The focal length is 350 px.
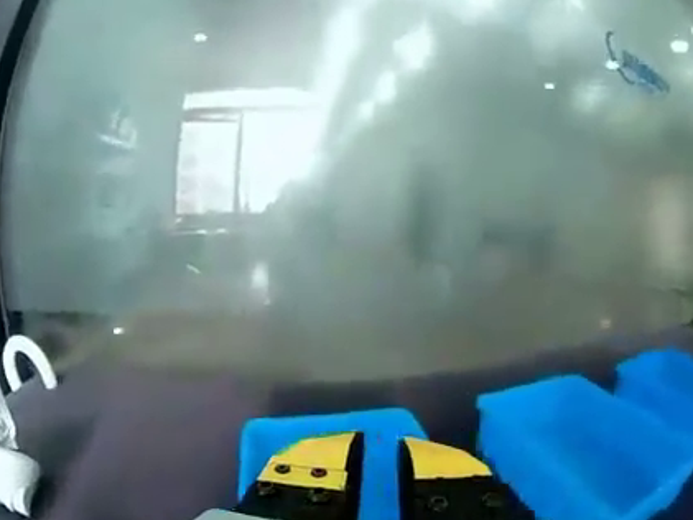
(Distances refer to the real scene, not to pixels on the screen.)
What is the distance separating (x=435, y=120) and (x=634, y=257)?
451 mm

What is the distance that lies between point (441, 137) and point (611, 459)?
1.222 ft

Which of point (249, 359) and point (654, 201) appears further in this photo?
point (654, 201)

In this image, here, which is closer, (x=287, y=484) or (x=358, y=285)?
(x=287, y=484)

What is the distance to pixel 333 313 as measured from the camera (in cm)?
38.9

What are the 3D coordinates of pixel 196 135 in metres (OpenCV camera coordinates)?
(-0.161, -0.133, 0.333)

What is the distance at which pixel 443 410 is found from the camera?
32.1 centimetres

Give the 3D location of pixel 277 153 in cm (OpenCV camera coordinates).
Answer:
(-7.4, -11.1, 35.1)

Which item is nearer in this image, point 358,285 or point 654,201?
point 358,285

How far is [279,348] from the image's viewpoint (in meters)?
0.385

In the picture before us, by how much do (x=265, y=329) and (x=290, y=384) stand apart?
6.8cm

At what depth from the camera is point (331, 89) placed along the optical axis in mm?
348

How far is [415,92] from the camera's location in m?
0.363

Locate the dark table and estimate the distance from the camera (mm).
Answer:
(147,448), 232 mm

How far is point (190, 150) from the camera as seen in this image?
0.334 m

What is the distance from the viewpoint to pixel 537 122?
1.294ft

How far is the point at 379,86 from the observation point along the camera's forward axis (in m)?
0.355

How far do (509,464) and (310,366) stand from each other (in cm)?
25.3
